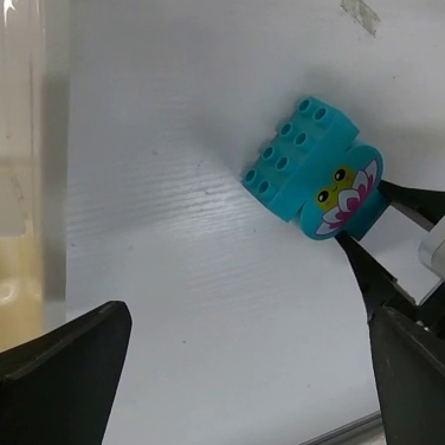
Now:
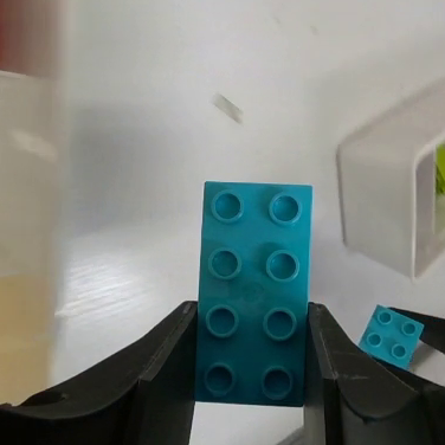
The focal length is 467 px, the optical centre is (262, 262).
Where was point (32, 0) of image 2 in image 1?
out of view
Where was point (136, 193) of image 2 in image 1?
[220, 123]
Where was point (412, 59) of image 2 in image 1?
out of view
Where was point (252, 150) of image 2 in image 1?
[386, 75]
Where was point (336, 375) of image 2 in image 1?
on the gripper
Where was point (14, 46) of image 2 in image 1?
out of view
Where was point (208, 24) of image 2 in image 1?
out of view
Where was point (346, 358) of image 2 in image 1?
on the gripper
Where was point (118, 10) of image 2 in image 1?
out of view
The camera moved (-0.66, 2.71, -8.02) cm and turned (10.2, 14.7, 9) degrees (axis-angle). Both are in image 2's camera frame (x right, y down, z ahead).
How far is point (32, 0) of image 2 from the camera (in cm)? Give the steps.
In image 1: out of view, so can't triangulate
Depth ≈ 18.6 cm
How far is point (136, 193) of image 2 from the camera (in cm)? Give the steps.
In image 1: (220, 123)
Lens distortion: small
With the camera's turn undone = (220, 123) rotated by (-10.2, -14.7, -9) degrees = (82, 222)
Parallax in x = 82 - 136 = -54 px
Pixels from centre = 82 - 262 = -180 px
Depth = (focal length × move right - pixels from centre × move ahead) / parallax = (467 × (-0.66) - (-180) × (-8.02)) / (-54) = (-308.22 - 1443.6) / (-54) = -1751.82 / (-54) = 32.4 cm
